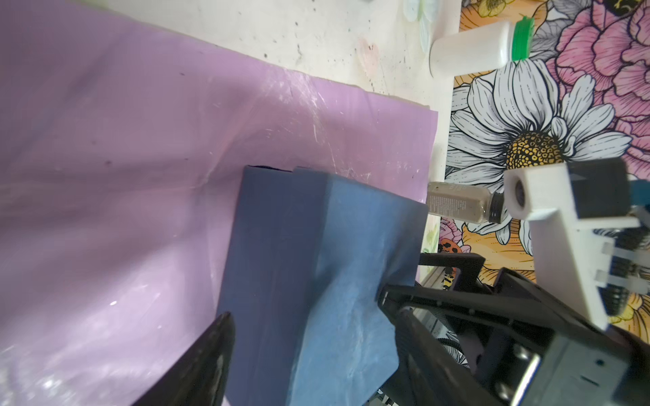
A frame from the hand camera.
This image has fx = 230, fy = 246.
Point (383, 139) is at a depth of 27 centimeters.
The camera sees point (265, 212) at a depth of 13 centimeters.
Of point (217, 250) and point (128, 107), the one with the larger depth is point (217, 250).
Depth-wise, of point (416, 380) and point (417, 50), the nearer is point (416, 380).
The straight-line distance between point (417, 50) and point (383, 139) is 13 centimeters.
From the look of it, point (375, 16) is 22 centimeters from the camera.
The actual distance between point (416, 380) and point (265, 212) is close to 9 centimeters.
